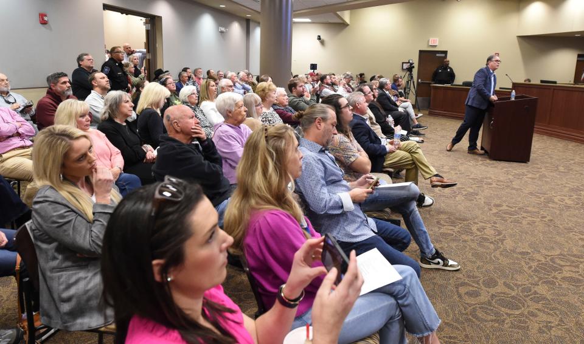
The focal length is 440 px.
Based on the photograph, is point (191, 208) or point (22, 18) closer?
point (191, 208)

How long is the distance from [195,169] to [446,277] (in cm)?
187

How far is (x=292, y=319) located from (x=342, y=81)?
10379 mm

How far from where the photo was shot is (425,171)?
439 cm

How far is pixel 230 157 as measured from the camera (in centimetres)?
333

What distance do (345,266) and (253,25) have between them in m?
16.5

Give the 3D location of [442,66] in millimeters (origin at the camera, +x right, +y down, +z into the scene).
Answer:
(5321, -3730, 15430)

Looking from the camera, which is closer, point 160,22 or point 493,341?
point 493,341

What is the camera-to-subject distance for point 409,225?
308 centimetres

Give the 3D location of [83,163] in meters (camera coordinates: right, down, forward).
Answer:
(-0.89, -0.04, 1.87)

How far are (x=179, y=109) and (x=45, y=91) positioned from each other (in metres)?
5.64

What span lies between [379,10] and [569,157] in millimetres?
11237

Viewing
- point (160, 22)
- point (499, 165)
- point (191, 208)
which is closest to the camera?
point (191, 208)

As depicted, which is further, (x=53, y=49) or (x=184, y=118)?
(x=53, y=49)

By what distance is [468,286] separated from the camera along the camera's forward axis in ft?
9.58

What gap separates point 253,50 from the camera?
55.1 ft

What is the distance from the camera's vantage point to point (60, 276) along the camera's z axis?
1651 millimetres

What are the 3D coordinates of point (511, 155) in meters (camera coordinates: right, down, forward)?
(3.39, -0.25, 6.73)

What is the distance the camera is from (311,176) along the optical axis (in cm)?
228

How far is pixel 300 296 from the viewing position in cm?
126

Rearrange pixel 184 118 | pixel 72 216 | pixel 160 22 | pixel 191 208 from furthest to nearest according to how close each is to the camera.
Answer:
pixel 160 22 → pixel 184 118 → pixel 72 216 → pixel 191 208

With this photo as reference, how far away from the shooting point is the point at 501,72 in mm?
15000

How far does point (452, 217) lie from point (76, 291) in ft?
11.5
